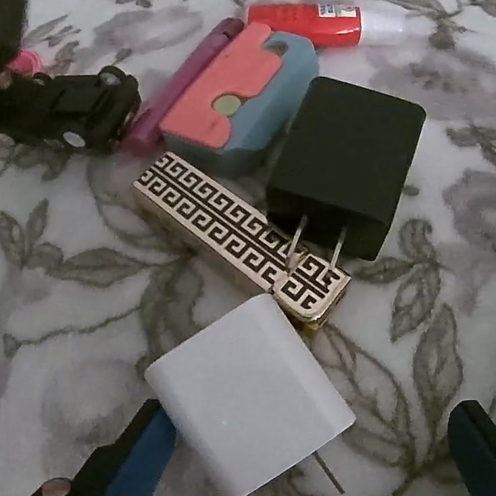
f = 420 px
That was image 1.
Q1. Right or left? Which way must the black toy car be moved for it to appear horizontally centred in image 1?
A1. Right.

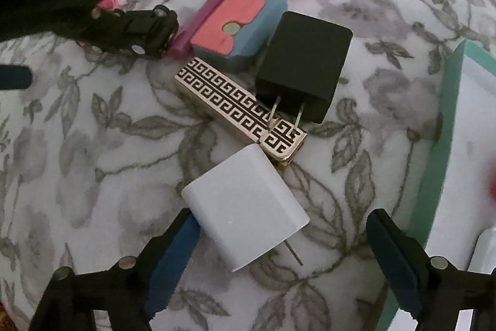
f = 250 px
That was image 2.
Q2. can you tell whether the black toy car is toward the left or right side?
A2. Left.

